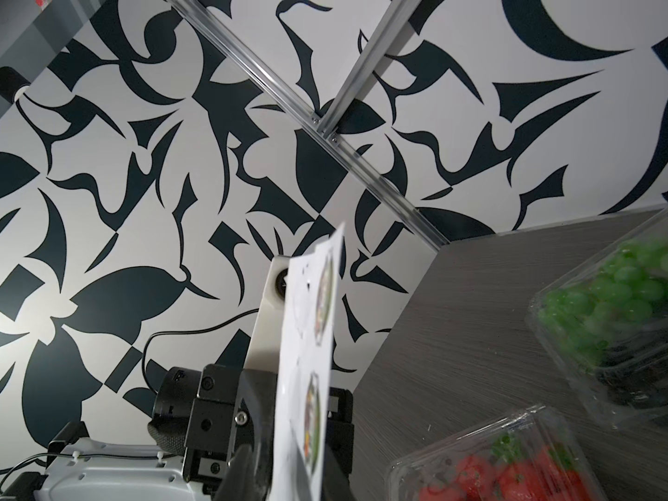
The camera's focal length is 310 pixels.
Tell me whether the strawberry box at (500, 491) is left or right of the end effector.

right

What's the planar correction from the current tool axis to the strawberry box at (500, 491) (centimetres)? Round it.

20 cm right and 21 cm down

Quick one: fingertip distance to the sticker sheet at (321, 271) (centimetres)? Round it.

around 6 cm

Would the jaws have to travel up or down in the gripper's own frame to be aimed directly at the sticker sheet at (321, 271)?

up

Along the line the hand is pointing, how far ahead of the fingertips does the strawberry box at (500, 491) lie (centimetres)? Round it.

around 12 cm

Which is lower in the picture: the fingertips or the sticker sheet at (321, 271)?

the fingertips

